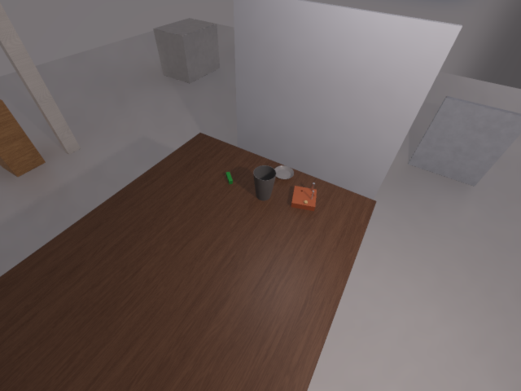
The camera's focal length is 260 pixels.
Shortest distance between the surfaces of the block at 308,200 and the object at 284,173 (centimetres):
5.6
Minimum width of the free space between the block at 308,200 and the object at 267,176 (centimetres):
8.4
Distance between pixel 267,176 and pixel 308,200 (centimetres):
18.6
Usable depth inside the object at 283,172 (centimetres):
1.1
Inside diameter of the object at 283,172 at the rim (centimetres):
8.7
